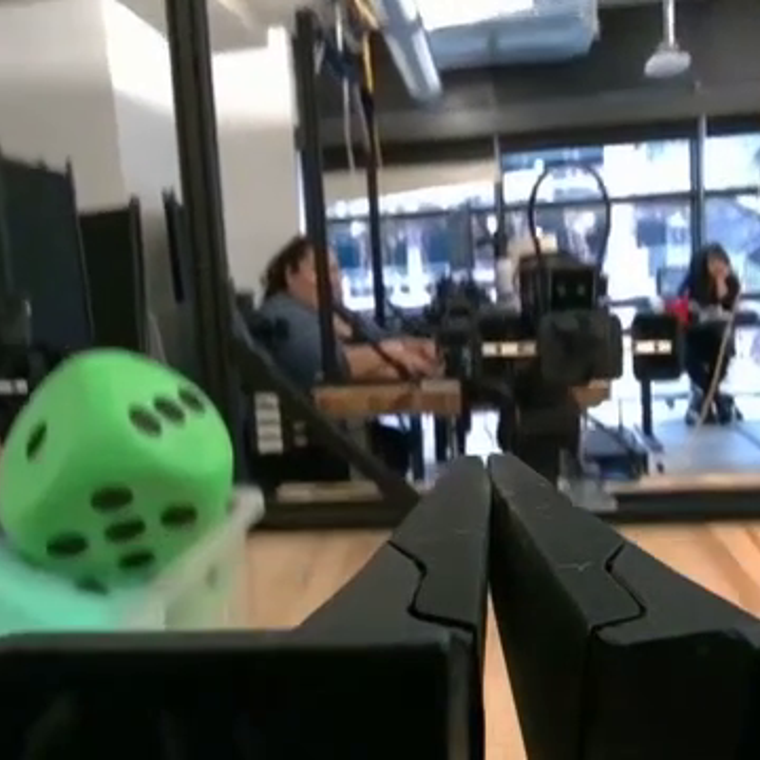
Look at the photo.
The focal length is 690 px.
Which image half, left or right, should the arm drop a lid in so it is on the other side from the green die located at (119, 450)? Right
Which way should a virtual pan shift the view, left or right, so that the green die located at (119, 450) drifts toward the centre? Left
